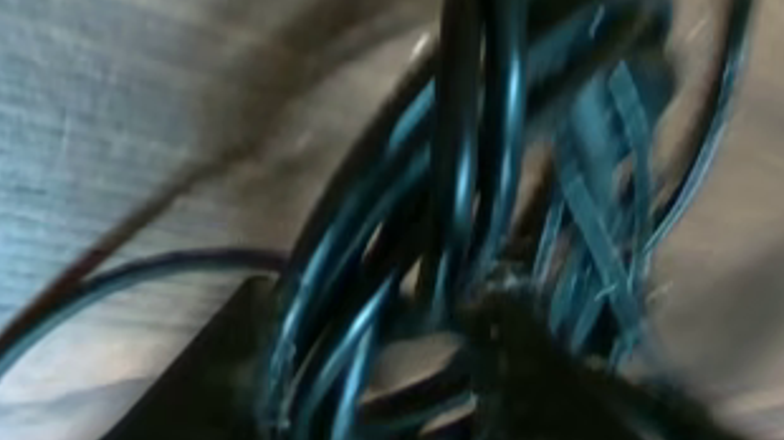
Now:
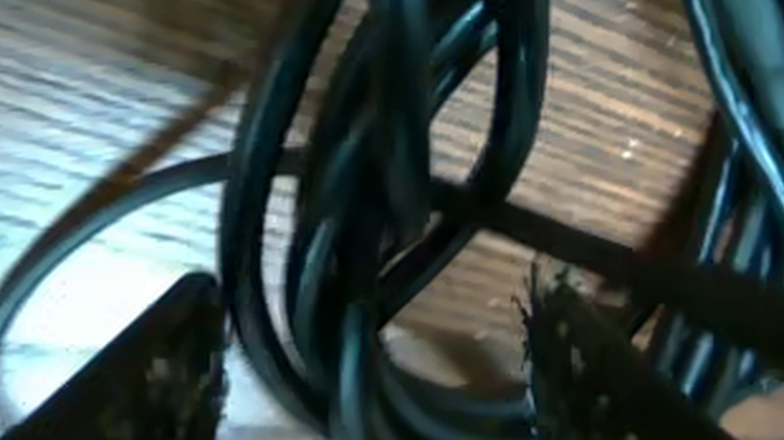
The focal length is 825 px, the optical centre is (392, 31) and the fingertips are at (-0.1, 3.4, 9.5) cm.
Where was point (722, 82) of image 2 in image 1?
[563, 160]
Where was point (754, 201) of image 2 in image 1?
[577, 236]
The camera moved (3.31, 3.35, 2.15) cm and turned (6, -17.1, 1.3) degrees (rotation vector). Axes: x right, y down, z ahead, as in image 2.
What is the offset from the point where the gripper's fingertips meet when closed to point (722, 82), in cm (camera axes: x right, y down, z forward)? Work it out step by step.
In image 1: (563, 160)
Lens distortion: small
Without the rotation = (563, 160) rotated by (-6, 17.1, -1.3) degrees = (859, 265)
Shift in y = 265 − 82 = 183 px
Pixels from centre = 265 − 31 = 234 px
Depth = (focal length × move down − pixels from centre × move ahead) ÷ shift = (825 × 3.35 − 234 × 2.15) ÷ 183 = (2763.75 − 503.1) ÷ 183 = 2260.65 ÷ 183 = 12.4 cm
Right of the camera = (x − centre x) × depth ÷ focal length = (722 − 392) × 12.4 ÷ 825 = 5.0 cm
Down from the camera = (y − centre y) × depth ÷ focal length = (82 − 31) × 12.4 ÷ 825 = 0.8 cm
Offset = (right, down, depth) − fingertips = (5.0, 0.8, 12.4) − (-0.1, 3.4, 9.5) = (5.1, -2.6, 2.9) cm
Would closing now pinch that exact spot? no
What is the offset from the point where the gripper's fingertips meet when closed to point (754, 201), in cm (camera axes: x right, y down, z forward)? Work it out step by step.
In image 1: (577, 236)
Lens distortion: small
Without the rotation = (577, 236) rotated by (-6, 17.1, -1.3) degrees = (883, 356)
Shift in y = 356 − 201 = 155 px
Pixels from centre = 356 − 31 = 325 px
Depth = (focal length × move down − pixels from centre × move ahead) ÷ shift = (825 × 3.35 − 325 × 2.15) ÷ 155 = (2763.75 − 698.75) ÷ 155 = 2065 ÷ 155 = 13.3 cm
Right of the camera = (x − centre x) × depth ÷ focal length = (754 − 392) × 13.3 ÷ 825 = 5.8 cm
Down from the camera = (y − centre y) × depth ÷ focal length = (201 − 31) × 13.3 ÷ 825 = 2.7 cm
Offset = (right, down, depth) − fingertips = (5.8, 2.7, 13.3) − (-0.1, 3.4, 9.5) = (5.9, -0.7, 3.8) cm
Would closing now pinch that exact spot? no
